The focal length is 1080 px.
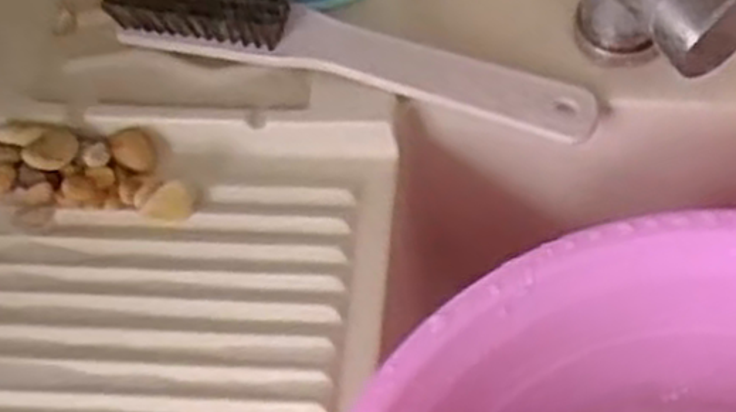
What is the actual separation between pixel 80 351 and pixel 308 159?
0.469 feet

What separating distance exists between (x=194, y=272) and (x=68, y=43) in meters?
0.153

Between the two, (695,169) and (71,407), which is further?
(695,169)

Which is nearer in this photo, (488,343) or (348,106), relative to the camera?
(488,343)

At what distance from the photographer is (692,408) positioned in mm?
543

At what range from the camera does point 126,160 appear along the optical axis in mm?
556

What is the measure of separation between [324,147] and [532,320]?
0.461 feet

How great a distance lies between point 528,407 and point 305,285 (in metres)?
0.128

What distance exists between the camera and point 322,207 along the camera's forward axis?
1.764ft

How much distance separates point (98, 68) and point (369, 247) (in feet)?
0.573

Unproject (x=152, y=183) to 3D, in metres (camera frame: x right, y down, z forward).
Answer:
(-0.107, -0.011, 0.549)

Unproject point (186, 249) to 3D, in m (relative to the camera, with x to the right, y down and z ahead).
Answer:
(-0.088, 0.022, 0.535)

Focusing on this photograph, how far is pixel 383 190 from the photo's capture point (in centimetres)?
54.3

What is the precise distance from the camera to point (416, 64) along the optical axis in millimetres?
544

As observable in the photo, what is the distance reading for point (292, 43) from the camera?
0.554 m

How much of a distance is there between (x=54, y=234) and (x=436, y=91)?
0.660 feet

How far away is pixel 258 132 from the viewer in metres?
0.551

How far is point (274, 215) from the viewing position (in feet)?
1.765

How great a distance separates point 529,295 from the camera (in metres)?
0.478

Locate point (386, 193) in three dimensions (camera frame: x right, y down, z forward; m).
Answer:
(0.010, -0.006, 0.543)
